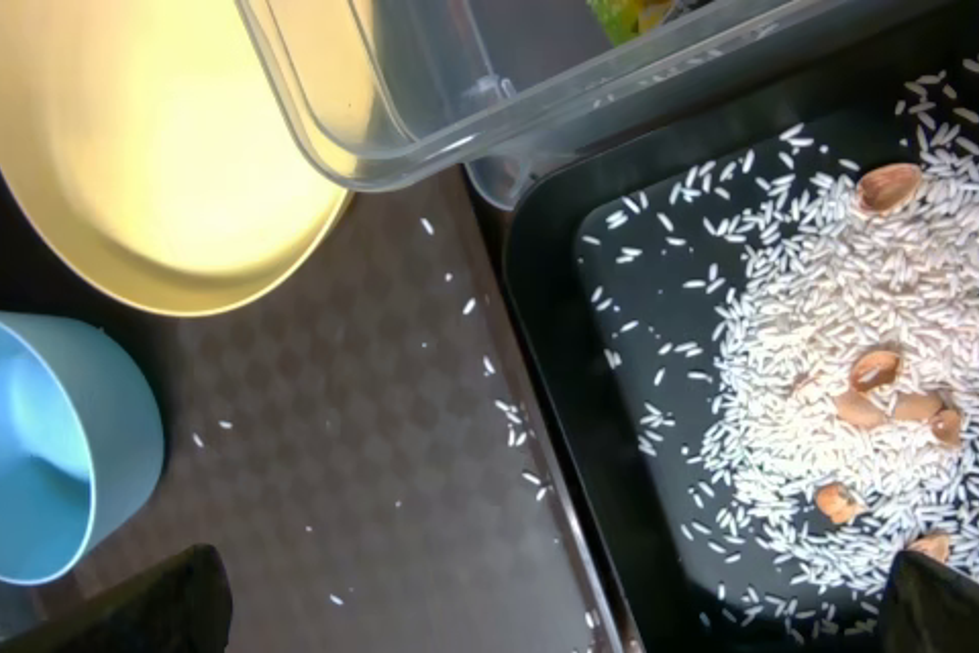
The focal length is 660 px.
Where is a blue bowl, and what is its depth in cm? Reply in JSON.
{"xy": [29, 409], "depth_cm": 32.0}
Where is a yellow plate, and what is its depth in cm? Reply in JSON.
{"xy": [174, 196], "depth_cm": 26.7}
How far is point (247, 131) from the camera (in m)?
0.251
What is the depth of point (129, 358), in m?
0.295
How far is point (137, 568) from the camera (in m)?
0.325
